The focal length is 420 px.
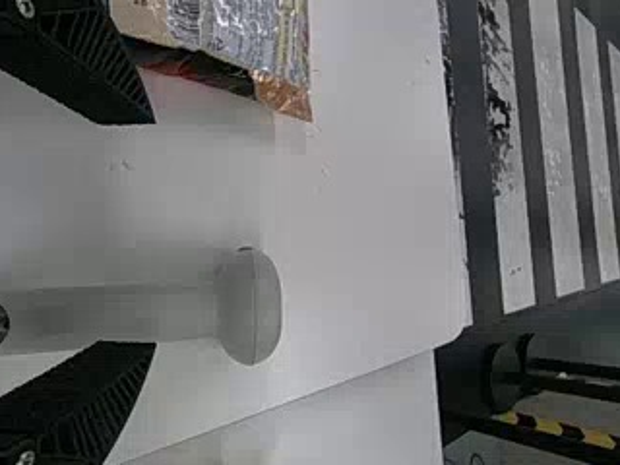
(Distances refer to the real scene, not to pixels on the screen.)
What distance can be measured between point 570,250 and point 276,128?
313.1cm

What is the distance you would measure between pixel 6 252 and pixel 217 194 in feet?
0.420

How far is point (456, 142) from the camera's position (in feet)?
6.539

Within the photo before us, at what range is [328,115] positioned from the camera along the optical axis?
373 millimetres

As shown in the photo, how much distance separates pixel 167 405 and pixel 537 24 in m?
3.392

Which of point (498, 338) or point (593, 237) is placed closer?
point (498, 338)

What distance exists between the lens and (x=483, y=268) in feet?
6.780

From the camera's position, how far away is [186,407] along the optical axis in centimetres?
26.7

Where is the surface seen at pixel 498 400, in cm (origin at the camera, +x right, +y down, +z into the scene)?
(89.3, 79.4, 199.4)

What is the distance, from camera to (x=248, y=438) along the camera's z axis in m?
0.334

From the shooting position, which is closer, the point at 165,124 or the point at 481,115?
the point at 165,124

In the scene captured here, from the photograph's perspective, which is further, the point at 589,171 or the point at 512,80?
the point at 589,171

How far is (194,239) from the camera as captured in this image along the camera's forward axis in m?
0.281

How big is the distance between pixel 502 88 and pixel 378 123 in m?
2.319

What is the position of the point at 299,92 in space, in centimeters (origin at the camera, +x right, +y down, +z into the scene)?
(-0.8, -10.3, 30.8)

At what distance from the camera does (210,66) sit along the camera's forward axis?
0.268 metres

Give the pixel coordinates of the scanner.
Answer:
(121, 312)

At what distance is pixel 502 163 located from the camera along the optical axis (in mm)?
2301
